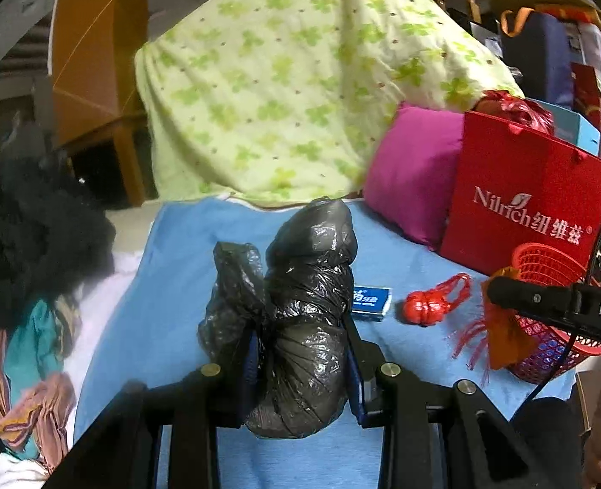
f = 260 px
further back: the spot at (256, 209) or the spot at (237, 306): the spot at (256, 209)
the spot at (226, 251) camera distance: 12 cm
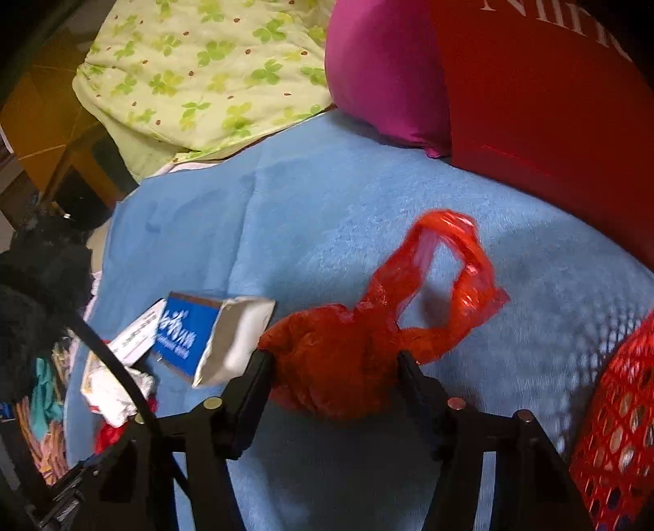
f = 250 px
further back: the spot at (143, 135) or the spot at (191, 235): the spot at (143, 135)
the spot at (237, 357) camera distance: 15 cm
